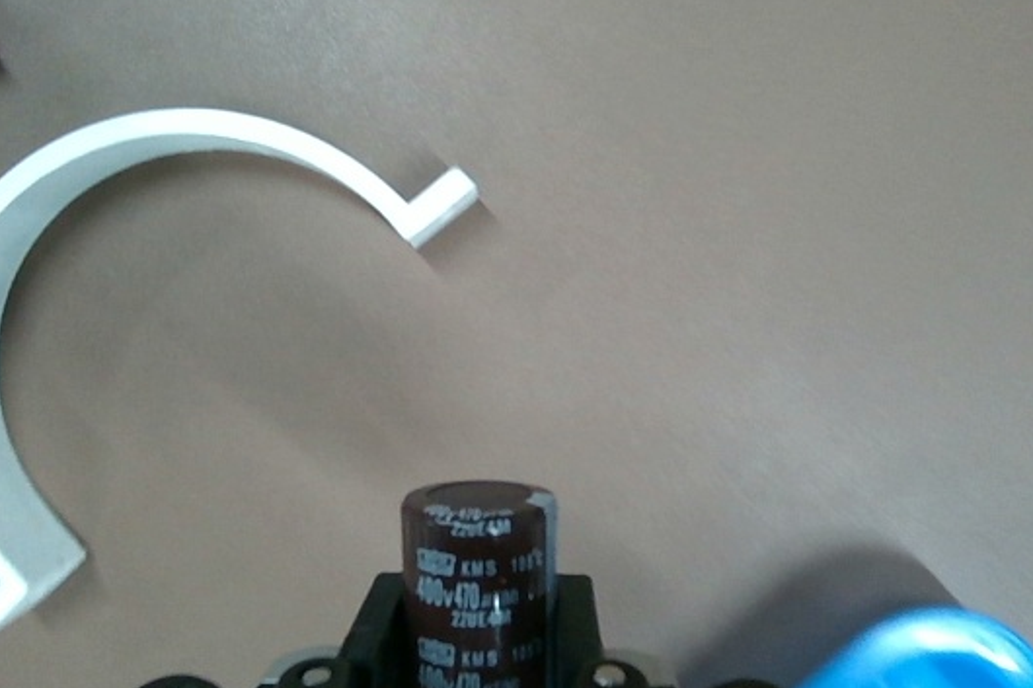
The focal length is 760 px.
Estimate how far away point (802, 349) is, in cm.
24.4
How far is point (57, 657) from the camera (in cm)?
25.2
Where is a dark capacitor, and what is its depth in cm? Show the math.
Location: (472, 618)
Edge pixels: (409, 625), (553, 621)
Span in the image = sqrt((553 - 409)**2 + (625 - 621)**2) = 144 px
Real span ~ 2.6 cm
Depth = focal length * real span / span in the image = 760 * 2.6 / 144 = 13.7 cm
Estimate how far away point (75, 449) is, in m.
0.243
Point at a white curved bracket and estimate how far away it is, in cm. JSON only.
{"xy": [12, 219], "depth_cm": 21.7}
